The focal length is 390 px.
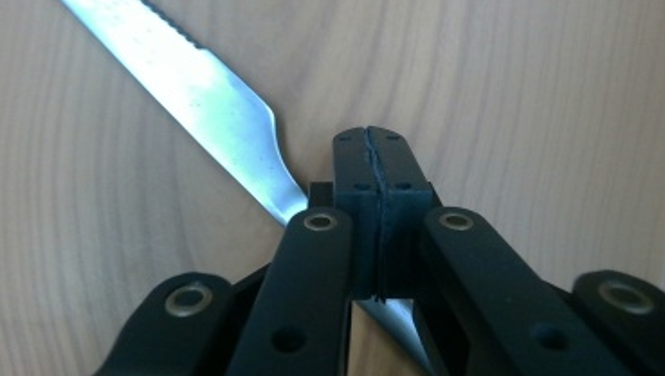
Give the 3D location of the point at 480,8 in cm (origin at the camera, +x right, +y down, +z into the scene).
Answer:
(4.3, -5.3, 11.1)

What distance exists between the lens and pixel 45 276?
11.8 centimetres

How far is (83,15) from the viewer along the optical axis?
4.32 inches

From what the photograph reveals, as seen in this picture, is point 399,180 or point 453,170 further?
point 453,170

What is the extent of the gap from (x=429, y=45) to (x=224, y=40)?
0.195ft

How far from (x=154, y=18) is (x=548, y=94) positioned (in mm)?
117

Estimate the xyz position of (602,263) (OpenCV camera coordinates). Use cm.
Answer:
(8.4, 2.4, 12.0)

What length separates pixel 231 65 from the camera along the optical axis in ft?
0.369

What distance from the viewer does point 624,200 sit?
11.8cm

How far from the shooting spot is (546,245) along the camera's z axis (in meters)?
0.120

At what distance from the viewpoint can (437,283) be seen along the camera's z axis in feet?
0.237

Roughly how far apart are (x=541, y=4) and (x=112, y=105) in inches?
5.06

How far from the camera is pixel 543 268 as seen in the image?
12.1 centimetres

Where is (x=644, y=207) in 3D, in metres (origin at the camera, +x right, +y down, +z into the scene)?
(0.096, 0.006, 0.119)

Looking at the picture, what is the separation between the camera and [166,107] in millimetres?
113

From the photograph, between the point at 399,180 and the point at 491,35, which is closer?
the point at 399,180

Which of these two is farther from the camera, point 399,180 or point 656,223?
point 656,223

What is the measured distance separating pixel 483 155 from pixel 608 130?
0.128ft

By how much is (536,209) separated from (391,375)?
0.223 ft

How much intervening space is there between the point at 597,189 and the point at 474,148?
0.041m

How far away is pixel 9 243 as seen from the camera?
0.117 meters
